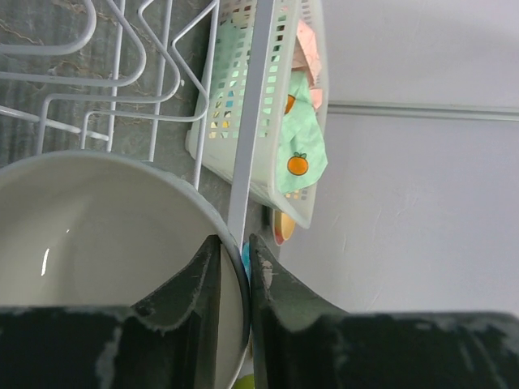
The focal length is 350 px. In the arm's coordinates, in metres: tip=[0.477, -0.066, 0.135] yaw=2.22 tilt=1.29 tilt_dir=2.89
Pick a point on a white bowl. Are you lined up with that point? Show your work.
White bowl: pixel (76, 234)
Where the gripper would land if lowered vertically: (181, 232)
Gap right in the image ≈ -0.017 m
Gap up in the image ≈ -0.001 m
Image right, in the arm's axes = (cos(yaw), sin(yaw)) = (cos(2.22), sin(2.22)) = (-0.605, 0.797)
Image up, in the arm's axes = (-sin(yaw), cos(yaw)) = (-0.797, -0.605)
Move = gap right × image right + gap up × image up = -0.017 × (-0.605, 0.797) + (-0.001) × (-0.797, -0.605) = (0.011, -0.013) m
Goal = tip + move = (0.477, -0.066) + (0.011, -0.013) = (0.488, -0.079) m
Distance to move = √(0.011² + (-0.013)²) = 0.017 m
Lined up (within 0.02 m)? 0.017 < 0.02, so yes
